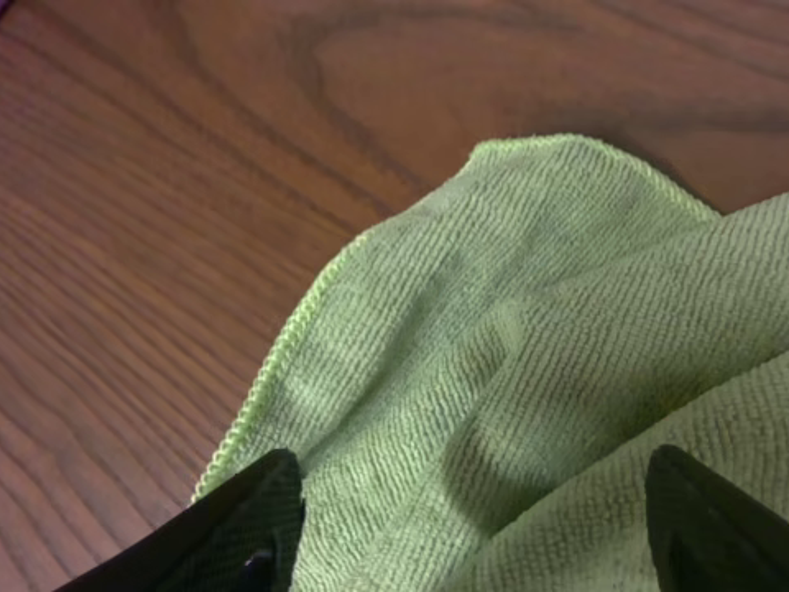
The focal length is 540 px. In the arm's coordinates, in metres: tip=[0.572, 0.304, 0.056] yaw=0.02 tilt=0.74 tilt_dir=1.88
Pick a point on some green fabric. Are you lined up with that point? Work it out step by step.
Green fabric: at (561, 323)
Spot straight below the gripper: (497, 479)
Error right in the picture ~ 0.016 m
Error up in the picture ~ 0.036 m
Picture right, in the arm's axes = (cos(yaw), sin(yaw)) = (cos(0.02), sin(0.02)) = (1.000, 0.020)
Picture up, in the arm's axes = (-sin(yaw), cos(yaw)) = (-0.020, 1.000)
Move = error right * picture right + error up * picture up = 0.016 * (1.000, 0.020) + 0.036 * (-0.020, 1.000) = (0.015, 0.036) m
Target = tip + move = (0.572, 0.304) + (0.015, 0.036) = (0.587, 0.340) m
Distance to move = sqrt(0.015**2 + 0.036**2) = 0.039 m
Lined up (within 0.02 m)? 0.039 >= 0.02, so no
